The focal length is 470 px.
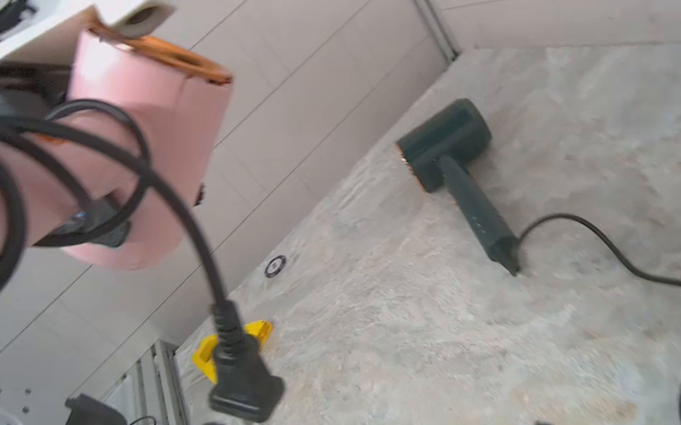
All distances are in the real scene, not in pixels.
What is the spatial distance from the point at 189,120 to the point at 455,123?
415 mm

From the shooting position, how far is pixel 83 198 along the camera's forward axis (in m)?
0.196

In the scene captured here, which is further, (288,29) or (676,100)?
(288,29)

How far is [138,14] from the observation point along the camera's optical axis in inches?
10.23

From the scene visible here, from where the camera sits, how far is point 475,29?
0.837 metres

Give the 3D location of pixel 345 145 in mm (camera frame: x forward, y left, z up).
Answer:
(904, -12, 122)

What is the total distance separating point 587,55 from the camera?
0.614 meters

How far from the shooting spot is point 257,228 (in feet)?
2.886

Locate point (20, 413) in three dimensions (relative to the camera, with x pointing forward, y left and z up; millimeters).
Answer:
(460, 284, -165)

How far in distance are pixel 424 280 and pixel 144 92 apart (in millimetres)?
378

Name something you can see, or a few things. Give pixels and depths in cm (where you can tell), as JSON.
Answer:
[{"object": "green hair dryer", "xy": [449, 158], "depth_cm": 58.7}, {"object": "cord", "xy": [193, 240]}]

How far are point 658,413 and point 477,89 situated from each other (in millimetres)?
529

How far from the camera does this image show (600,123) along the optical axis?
1.692 ft

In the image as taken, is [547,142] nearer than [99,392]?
Yes

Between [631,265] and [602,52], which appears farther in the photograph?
[602,52]

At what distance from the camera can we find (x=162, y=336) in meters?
0.862

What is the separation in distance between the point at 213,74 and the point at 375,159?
564mm

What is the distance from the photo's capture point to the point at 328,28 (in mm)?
832
